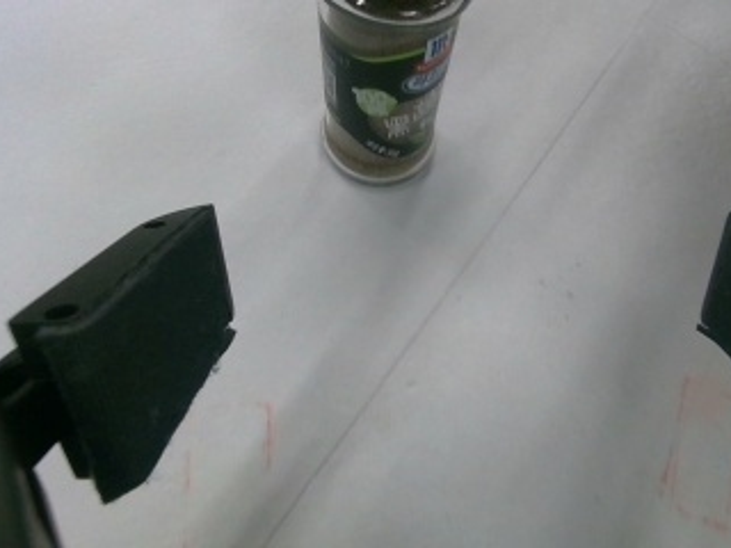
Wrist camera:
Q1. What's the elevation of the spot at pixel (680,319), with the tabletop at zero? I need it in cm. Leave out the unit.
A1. 0

